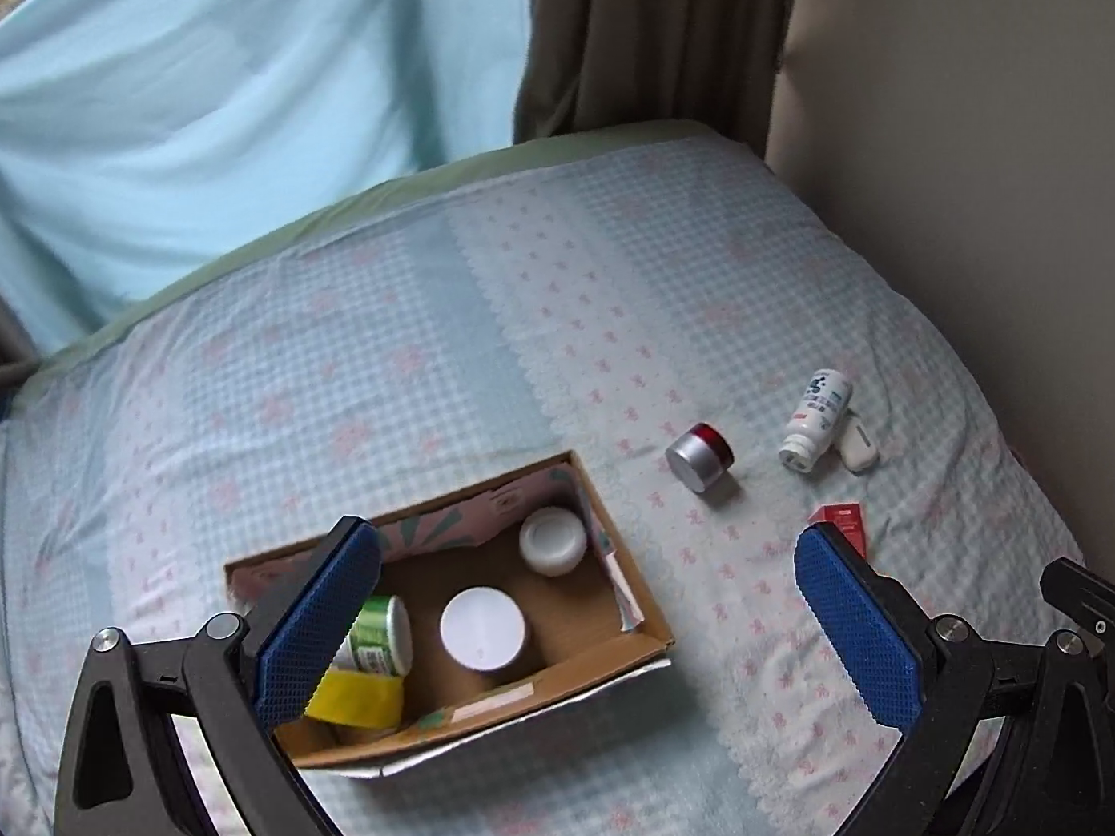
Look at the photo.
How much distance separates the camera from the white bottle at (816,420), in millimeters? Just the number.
445
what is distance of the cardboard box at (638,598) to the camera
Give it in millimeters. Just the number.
324
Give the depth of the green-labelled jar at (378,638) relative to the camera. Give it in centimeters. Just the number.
31.3
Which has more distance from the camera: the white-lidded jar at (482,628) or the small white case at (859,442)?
small white case
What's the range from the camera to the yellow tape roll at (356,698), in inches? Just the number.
10.7
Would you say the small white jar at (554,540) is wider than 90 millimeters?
No.
